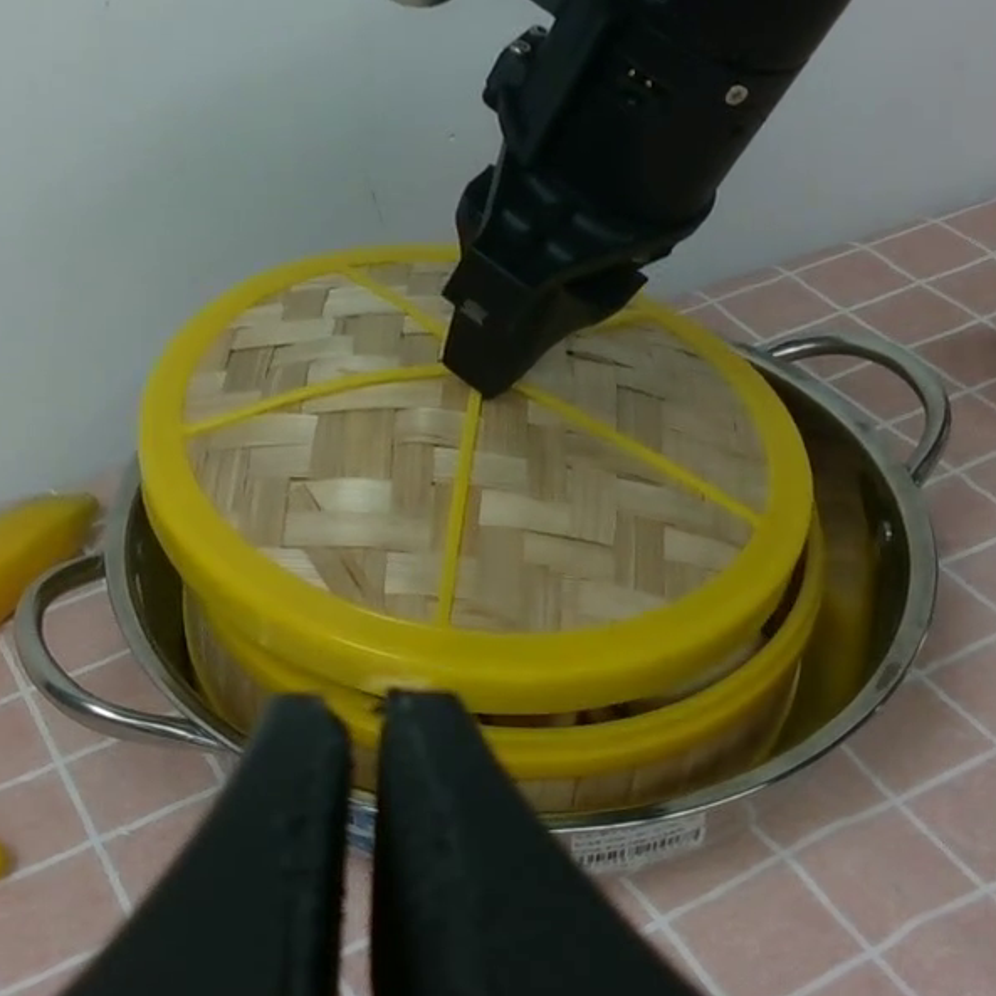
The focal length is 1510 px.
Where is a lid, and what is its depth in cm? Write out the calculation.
Position in the image: (556, 575)
Edges: (143, 399), (792, 571)
Size in the image = sqrt((792 - 143)^2 + (571 - 399)^2) = 671 px
Physical size: about 20.8 cm
Distance = focal length * physical size / size in the image = 1510 * 20.8 / 671 = 46.8 cm
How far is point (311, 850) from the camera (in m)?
0.090
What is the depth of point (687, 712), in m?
0.422
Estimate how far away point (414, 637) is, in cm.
40.7
